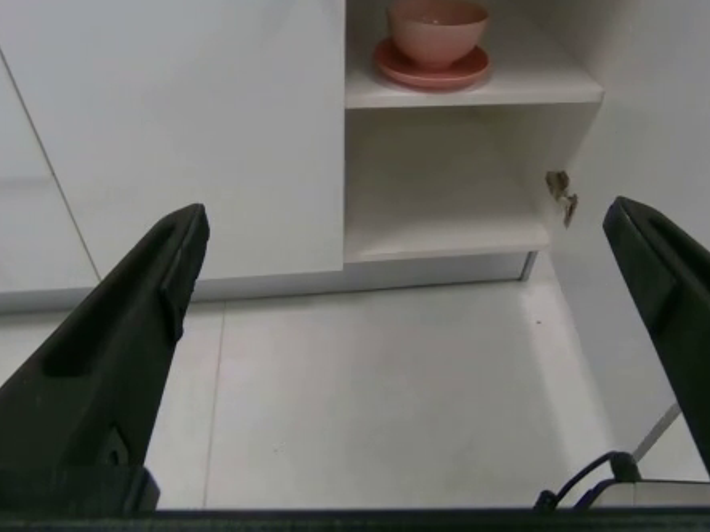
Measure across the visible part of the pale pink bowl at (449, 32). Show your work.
Actual size ≈ 12.8 cm
Endpoints: (390, 32), (483, 32)
Size in pixels = 483 − 390 = 93 px
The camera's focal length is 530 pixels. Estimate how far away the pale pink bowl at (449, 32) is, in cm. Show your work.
Depth = focal length × actual size / size in pixels = 530 × 12.8 / 93 = 72.9 cm
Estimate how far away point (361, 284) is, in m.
0.960
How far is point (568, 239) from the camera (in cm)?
87.5
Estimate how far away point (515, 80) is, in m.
0.755
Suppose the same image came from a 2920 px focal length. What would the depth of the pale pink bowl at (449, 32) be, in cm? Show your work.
Depth = focal length × actual size / size in pixels = 2920 × 12.8 / 93 = 401.9 cm
